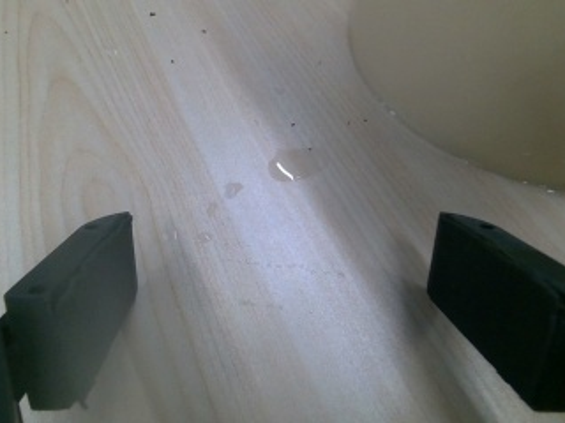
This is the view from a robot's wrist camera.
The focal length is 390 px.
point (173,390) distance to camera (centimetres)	9.0
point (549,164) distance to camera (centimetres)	12.9
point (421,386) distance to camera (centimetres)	9.5
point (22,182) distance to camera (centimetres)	11.4
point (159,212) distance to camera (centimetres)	11.2
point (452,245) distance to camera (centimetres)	8.4
